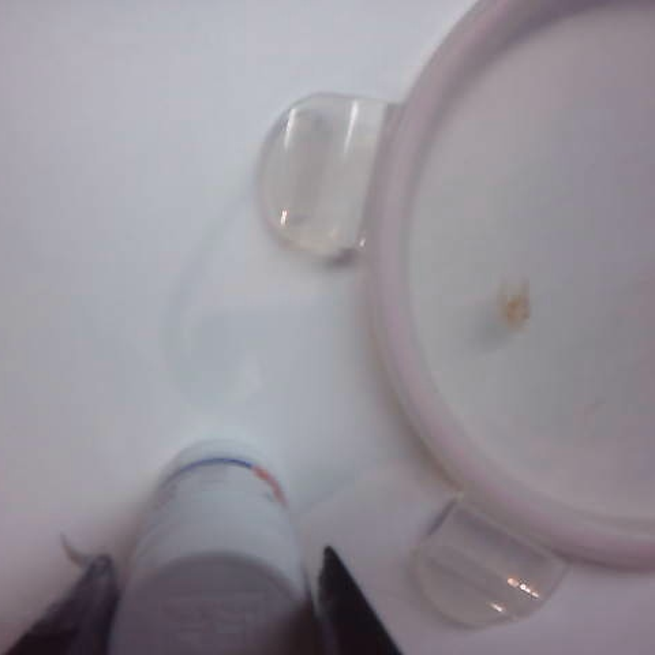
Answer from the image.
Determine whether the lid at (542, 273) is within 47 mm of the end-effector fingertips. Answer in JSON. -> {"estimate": false}
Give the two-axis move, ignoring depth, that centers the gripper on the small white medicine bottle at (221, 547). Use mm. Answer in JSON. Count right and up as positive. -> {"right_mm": 0, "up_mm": 3}
